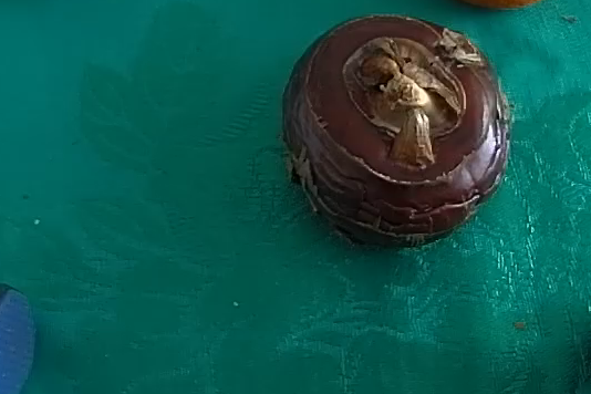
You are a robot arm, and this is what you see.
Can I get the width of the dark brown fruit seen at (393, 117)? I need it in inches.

1.6

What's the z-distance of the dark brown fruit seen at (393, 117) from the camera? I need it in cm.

11.2

